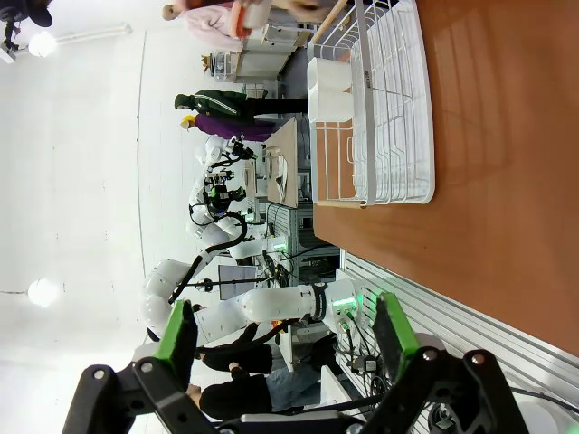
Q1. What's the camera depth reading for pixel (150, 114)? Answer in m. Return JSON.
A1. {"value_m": 5.28}

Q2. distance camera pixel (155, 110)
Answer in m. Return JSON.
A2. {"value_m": 5.29}

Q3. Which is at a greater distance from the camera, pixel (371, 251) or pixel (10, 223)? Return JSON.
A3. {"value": "pixel (10, 223)"}

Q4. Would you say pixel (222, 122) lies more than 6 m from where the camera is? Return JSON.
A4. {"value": false}

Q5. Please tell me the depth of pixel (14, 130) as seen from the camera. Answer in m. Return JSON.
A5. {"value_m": 4.37}

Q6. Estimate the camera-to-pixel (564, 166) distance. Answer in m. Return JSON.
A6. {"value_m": 0.29}

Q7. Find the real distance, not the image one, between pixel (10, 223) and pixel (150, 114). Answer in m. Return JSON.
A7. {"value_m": 3.37}

